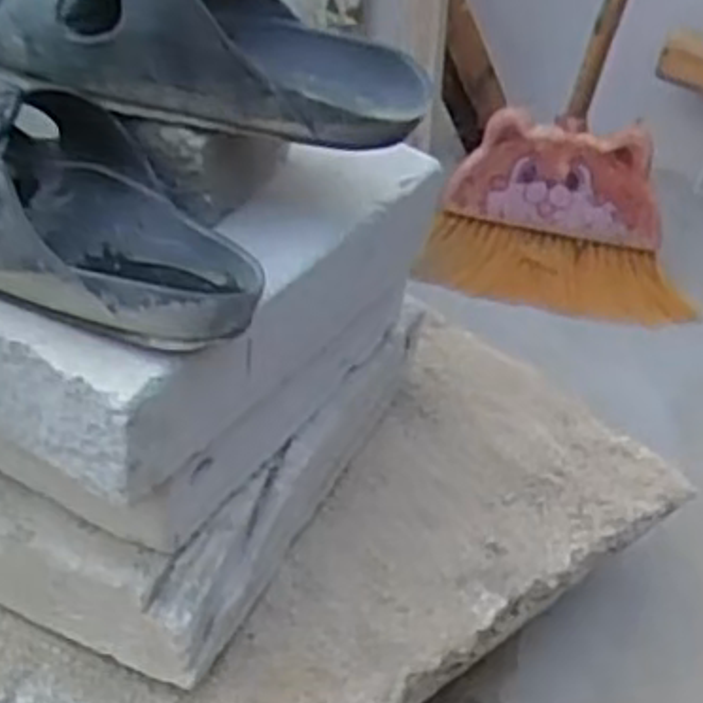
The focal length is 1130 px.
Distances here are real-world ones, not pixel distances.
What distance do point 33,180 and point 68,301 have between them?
12.0 cm

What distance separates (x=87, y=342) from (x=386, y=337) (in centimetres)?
31.2

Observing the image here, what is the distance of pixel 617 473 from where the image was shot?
0.87 metres

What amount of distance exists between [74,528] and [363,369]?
0.25 m

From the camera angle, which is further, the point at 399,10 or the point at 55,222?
the point at 399,10

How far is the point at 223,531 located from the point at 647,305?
0.75 metres

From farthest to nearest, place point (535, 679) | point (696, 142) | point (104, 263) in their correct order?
1. point (696, 142)
2. point (535, 679)
3. point (104, 263)

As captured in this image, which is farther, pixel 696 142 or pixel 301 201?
pixel 696 142

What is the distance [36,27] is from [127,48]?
1.90 inches

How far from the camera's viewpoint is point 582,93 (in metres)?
1.20

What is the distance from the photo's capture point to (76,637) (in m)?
0.66

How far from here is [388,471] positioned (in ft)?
2.73

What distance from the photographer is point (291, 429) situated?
0.73 metres

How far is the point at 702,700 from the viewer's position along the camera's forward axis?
2.987 feet

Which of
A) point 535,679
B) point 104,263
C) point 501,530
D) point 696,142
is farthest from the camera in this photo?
point 696,142

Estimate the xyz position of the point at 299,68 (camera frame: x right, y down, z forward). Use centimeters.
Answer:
(-2.9, -14.8, 62.0)

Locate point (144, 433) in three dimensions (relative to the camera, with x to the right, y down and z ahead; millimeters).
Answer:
(-100, 40, 539)

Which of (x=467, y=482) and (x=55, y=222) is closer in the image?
(x=55, y=222)

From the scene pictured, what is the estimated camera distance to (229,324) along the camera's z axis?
20.85 inches

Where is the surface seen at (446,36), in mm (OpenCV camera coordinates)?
(110, -370, 1419)

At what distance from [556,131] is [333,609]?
2.171 ft

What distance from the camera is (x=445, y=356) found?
0.96 meters

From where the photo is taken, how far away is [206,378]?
566 mm
